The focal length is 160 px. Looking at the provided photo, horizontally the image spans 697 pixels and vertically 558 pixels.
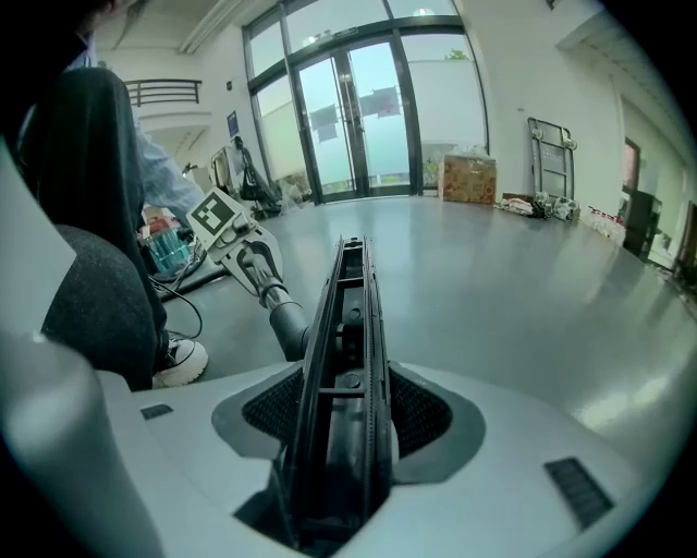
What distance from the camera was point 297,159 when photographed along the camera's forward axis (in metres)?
2.276

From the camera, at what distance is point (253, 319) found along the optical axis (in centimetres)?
36.3

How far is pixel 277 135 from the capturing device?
2.114 meters

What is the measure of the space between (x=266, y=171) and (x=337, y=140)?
1.452 m

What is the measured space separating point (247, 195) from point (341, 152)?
5.300 ft

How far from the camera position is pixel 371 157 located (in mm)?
1936

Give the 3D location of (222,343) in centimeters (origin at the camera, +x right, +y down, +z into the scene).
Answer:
(-27.7, 13.9, 30.5)

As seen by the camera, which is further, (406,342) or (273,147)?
(273,147)

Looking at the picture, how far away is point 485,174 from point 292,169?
2.754m

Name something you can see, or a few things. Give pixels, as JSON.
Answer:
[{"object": "trolley", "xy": [551, 153]}]

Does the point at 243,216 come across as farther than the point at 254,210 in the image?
No

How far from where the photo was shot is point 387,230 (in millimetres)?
804

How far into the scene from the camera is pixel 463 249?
20.79 inches

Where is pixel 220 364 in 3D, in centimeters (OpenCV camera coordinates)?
(-24.9, 16.3, 25.8)

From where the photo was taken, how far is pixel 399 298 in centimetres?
36.2

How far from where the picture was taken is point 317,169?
7.430 feet

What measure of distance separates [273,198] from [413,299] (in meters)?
2.922
